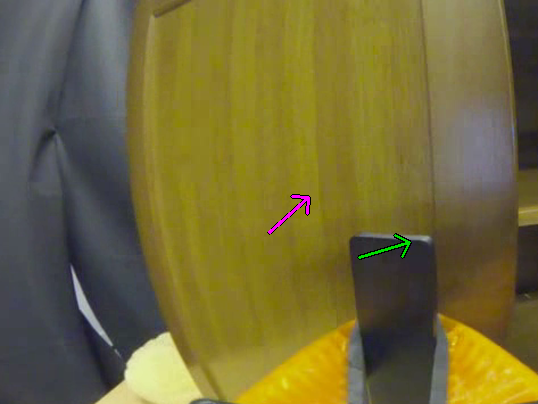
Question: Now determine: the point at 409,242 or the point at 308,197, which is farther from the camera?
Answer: the point at 308,197

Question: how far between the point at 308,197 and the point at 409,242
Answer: 6.9 centimetres

